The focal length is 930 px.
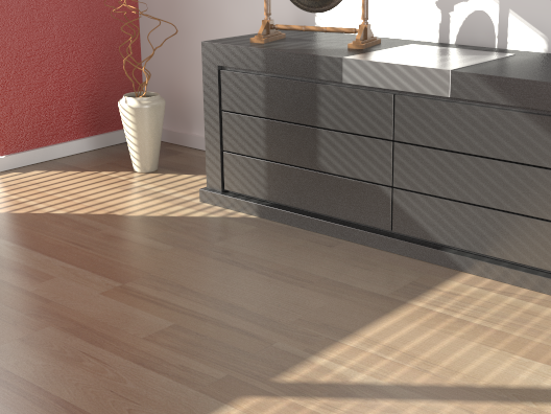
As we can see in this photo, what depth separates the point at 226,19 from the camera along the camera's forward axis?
4018 mm

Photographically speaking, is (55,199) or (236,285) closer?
(236,285)

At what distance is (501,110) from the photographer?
103 inches

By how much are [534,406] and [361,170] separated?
3.77 ft

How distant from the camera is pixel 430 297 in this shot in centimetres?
263

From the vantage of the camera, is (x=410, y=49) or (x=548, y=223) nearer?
(x=548, y=223)

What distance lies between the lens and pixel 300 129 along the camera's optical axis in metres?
3.13

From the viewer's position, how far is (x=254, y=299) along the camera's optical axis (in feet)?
8.66

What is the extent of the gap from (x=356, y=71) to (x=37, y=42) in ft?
5.60

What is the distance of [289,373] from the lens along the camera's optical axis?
2.21m

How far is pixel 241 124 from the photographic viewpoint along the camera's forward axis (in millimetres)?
3317

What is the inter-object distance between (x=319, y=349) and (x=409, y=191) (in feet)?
2.49

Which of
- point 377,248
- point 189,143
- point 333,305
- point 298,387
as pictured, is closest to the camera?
point 298,387

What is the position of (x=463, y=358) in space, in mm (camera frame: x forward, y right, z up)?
(2268, 463, -371)

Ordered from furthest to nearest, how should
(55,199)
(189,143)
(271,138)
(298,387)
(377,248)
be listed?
(189,143) > (55,199) > (271,138) > (377,248) > (298,387)

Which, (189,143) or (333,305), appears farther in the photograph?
(189,143)

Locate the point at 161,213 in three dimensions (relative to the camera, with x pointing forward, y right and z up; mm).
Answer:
(3403, -416, -24)

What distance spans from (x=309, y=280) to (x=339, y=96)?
63cm

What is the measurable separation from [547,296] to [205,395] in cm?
107

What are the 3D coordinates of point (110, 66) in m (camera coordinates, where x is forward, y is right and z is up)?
(4.33, -0.77, 0.65)

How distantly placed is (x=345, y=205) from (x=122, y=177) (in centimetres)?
119

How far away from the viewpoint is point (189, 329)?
2.46m

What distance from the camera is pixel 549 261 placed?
8.59 feet
